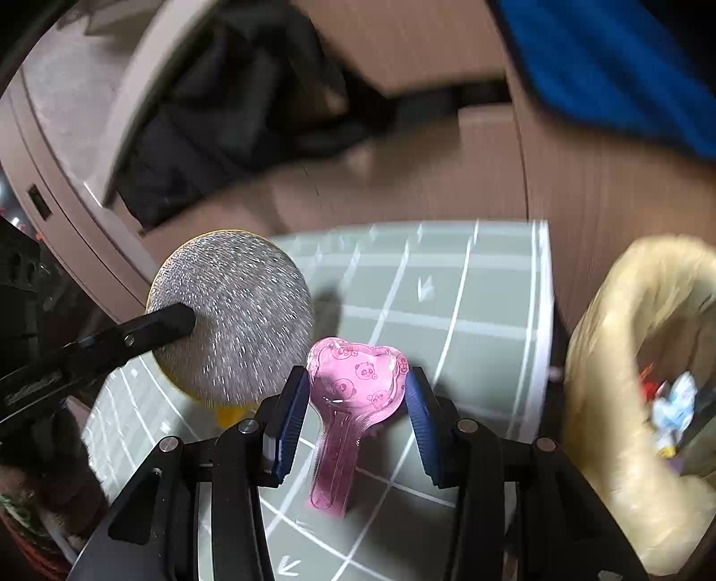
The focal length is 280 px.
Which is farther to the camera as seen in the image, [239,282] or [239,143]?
[239,143]

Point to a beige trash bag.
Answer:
(627, 358)

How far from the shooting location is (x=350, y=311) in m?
0.208

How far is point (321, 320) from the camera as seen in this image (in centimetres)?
21.4

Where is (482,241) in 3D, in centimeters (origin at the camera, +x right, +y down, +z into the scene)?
(9.7, -4.8, 19.4)

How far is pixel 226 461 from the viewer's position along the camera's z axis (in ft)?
0.198

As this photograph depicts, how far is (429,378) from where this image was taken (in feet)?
0.485

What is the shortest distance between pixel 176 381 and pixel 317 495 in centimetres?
10.0

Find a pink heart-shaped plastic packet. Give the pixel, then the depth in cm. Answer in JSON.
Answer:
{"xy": [354, 393], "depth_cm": 12.6}

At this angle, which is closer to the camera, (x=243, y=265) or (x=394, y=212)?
(x=243, y=265)

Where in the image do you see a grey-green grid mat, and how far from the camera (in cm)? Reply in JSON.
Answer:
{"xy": [470, 304], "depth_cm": 16.4}

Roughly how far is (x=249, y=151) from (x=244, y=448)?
0.759 feet

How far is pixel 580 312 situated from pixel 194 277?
333 millimetres

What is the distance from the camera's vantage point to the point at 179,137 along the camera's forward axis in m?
0.224

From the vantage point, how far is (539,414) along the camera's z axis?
0.107 meters

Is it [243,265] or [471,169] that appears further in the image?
[471,169]

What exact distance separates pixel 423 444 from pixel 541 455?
3.9 cm

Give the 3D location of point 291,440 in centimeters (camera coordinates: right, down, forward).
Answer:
(-2.2, 4.6, 8.1)

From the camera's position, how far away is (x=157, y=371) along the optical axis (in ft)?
0.932

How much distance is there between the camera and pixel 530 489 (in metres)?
0.052
